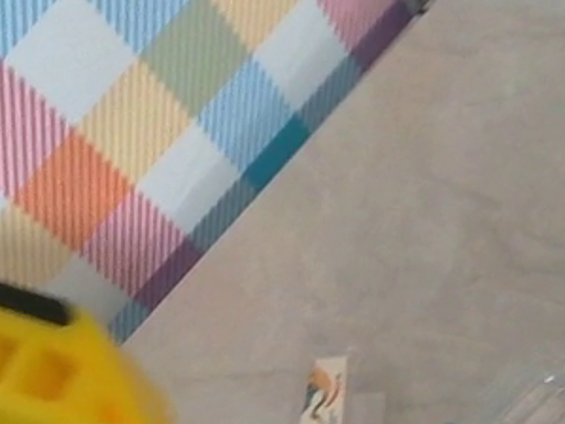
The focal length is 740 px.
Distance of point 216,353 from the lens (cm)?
around 63.5 centimeters
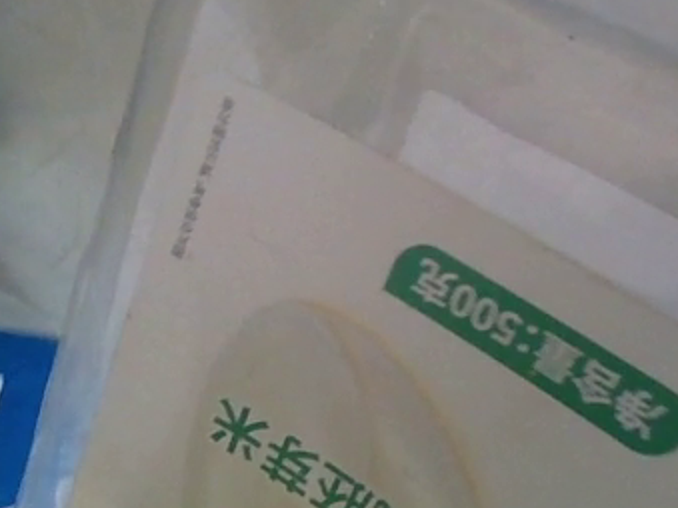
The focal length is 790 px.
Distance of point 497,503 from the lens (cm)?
around 7.1 centimeters
